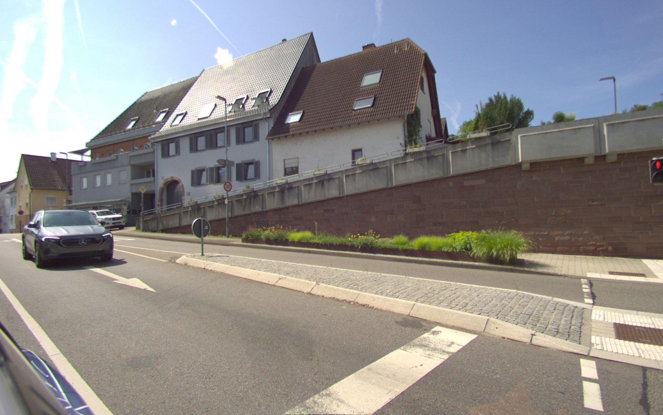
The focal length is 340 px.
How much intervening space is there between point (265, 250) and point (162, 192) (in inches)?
816

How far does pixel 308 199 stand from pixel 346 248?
197 inches

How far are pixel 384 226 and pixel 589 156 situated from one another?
7.97 meters

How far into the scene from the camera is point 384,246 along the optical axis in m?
12.8

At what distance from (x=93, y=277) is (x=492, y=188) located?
13.4 metres

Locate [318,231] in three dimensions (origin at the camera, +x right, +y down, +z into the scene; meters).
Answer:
(-0.39, 1.26, 17.83)

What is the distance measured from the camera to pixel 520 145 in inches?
505

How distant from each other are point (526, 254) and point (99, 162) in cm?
3932

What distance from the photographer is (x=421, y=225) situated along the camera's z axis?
15052 millimetres

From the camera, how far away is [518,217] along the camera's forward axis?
1311cm

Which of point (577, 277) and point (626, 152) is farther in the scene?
point (626, 152)

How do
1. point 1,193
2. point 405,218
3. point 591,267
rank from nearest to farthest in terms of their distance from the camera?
point 591,267
point 405,218
point 1,193

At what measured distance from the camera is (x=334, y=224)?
1732 centimetres

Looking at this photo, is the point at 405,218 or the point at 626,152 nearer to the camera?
the point at 626,152

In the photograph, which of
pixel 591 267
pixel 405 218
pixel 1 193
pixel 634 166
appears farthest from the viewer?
pixel 1 193

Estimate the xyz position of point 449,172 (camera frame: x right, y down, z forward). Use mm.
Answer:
(5145, -1366, 14388)

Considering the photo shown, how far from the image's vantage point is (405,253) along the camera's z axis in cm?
1232

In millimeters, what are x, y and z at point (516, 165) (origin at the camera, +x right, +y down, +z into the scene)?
(7283, -1511, 13237)

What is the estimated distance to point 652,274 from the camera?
28.8ft

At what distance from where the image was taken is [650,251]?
1116 cm

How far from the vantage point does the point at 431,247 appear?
1199cm

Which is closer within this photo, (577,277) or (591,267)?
(577,277)

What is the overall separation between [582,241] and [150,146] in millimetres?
35867
